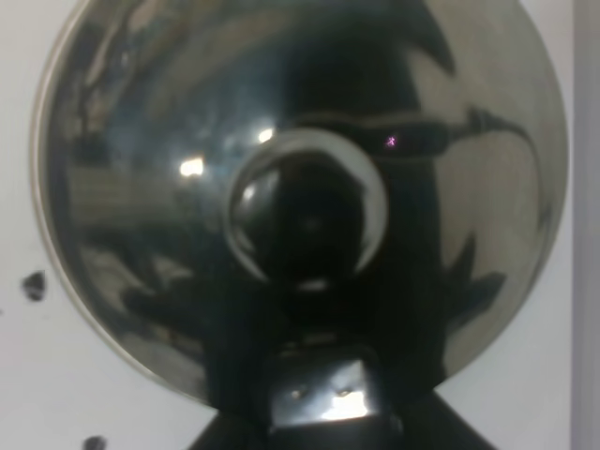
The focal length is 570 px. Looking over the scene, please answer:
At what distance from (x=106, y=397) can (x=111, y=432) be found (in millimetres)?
17

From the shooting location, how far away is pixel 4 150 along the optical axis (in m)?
0.194

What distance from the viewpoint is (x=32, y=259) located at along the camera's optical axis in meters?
0.207

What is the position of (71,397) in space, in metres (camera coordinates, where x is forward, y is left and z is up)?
(0.227, 0.091, -0.067)

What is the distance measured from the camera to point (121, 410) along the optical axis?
238 millimetres

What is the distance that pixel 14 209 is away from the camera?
0.202m

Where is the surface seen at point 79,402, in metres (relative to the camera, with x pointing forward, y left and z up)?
(0.229, 0.089, -0.070)

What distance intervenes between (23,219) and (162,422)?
105 millimetres

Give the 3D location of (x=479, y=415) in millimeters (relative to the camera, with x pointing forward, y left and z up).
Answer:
(336, -103, -111)

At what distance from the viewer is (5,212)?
19.9 centimetres

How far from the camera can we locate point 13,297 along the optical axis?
0.207 metres

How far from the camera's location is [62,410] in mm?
227

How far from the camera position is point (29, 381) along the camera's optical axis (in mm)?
218

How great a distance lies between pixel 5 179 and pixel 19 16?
5.4cm

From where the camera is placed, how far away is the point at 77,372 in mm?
226

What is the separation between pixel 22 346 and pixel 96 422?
46 millimetres

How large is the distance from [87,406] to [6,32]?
0.468 feet
